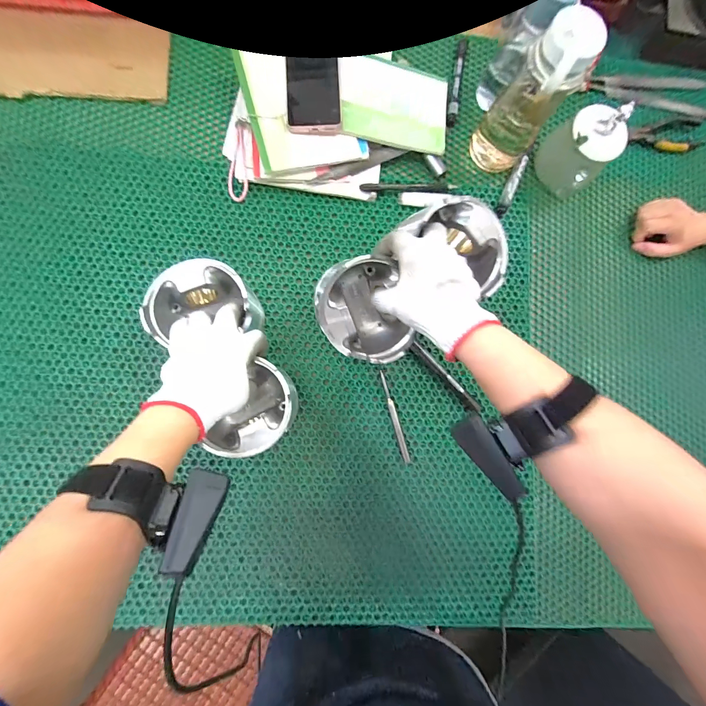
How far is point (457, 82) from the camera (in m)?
0.49
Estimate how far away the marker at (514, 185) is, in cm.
48.9
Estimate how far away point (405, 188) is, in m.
0.47
